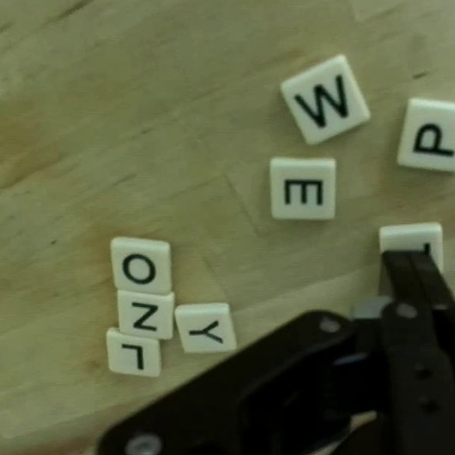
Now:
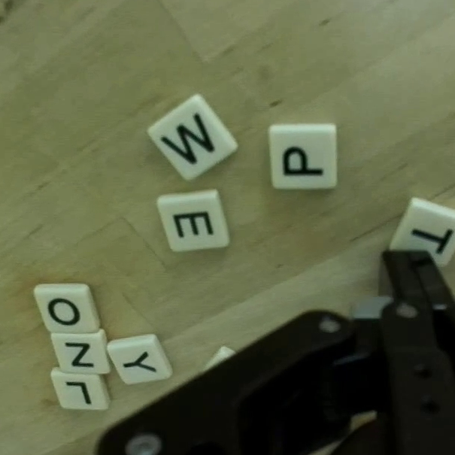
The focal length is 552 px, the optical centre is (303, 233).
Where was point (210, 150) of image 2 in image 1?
[343, 115]
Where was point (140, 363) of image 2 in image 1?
[207, 332]
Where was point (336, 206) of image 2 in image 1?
[453, 191]
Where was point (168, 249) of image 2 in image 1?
[268, 215]
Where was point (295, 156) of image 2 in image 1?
[429, 133]
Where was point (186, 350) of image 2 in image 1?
[256, 324]
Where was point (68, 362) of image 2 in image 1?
[129, 323]
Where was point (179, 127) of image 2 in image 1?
[316, 87]
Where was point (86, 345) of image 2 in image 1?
[153, 307]
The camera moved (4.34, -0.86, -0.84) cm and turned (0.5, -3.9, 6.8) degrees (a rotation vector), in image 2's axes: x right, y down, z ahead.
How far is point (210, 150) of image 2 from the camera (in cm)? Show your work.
Match in image 1: (343, 115)
Lens distortion: small
With the camera's turn undone = (343, 115) rotated by (-0.5, 3.9, -6.8) degrees = (367, 113)
Parallax in x = 367 - 210 = 157 px
Pixels from centre = 367 - 303 = 64 px
Depth = (focal length * move right - pixels from centre * move ahead) / parallax = (552 * 4.34 - 64 * (-0.84)) / 157 = (2395.68 - (-53.76)) / 157 = 2449.44 / 157 = 15.6 cm
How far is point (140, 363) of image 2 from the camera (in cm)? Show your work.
Match in image 1: (207, 332)
Lens distortion: small
With the camera's turn undone = (207, 332) rotated by (-0.5, 3.9, -6.8) degrees = (258, 344)
Parallax in x = 258 - 140 = 118 px
Pixels from centre = 258 - 303 = -45 px
Depth = (focal length * move right - pixels from centre * move ahead) / parallax = (552 * 4.34 - (-45) * (-0.84)) / 118 = (2395.68 - 37.8) / 118 = 2357.88 / 118 = 20.0 cm
